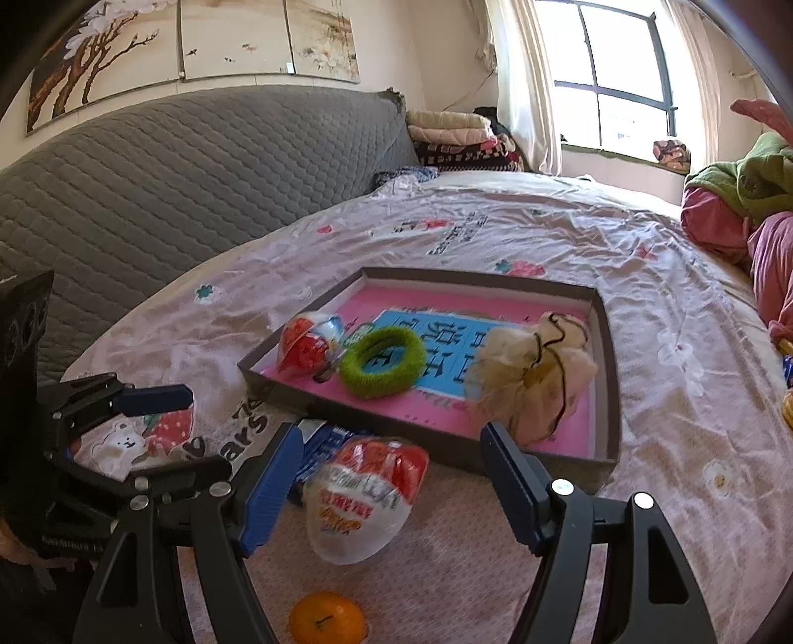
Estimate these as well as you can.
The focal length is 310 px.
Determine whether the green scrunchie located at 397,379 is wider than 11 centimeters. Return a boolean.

False

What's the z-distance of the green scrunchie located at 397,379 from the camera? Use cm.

23.2

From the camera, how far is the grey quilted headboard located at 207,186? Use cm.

64.9

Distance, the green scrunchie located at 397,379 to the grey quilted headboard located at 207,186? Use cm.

82.1

